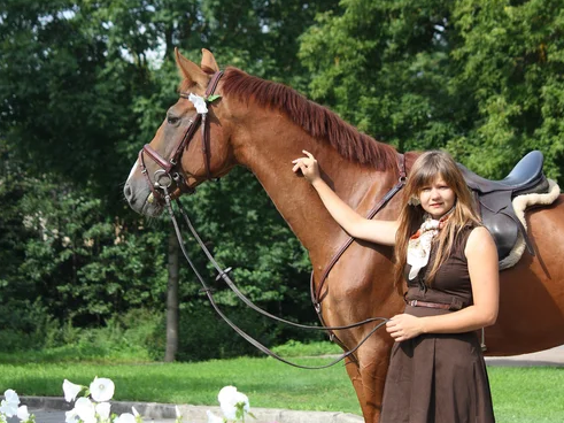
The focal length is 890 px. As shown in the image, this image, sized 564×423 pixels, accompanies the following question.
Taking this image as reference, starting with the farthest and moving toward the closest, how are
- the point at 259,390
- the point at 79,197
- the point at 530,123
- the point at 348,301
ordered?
the point at 79,197, the point at 530,123, the point at 259,390, the point at 348,301

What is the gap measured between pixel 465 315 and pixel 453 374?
0.85 ft

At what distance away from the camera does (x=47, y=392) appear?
12.4 m

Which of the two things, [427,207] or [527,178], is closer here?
[427,207]

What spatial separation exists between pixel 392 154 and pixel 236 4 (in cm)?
1528

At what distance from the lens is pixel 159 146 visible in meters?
5.11

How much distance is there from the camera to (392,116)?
61.8 feet

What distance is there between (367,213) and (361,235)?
0.33 m

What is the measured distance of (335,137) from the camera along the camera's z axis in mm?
4875

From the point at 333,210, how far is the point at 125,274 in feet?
67.5

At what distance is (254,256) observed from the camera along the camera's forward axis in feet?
73.5

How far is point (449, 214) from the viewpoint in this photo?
384cm

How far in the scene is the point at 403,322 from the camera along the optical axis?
3.75 meters

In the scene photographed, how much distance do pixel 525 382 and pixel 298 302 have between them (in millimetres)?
13459

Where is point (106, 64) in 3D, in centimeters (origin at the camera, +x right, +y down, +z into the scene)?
(-373, -311, 1892)

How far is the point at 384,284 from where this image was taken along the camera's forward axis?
451cm

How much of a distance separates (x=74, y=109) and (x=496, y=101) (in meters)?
8.58

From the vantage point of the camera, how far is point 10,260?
24.1 m

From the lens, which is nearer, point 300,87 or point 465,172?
point 465,172

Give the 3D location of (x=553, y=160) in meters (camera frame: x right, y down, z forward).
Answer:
(4.91, -0.93, 15.95)

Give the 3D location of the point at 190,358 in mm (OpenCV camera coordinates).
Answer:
(-2140, 3414, 20748)

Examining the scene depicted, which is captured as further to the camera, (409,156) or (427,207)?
(409,156)

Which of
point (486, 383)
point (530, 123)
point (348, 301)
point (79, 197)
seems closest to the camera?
point (486, 383)
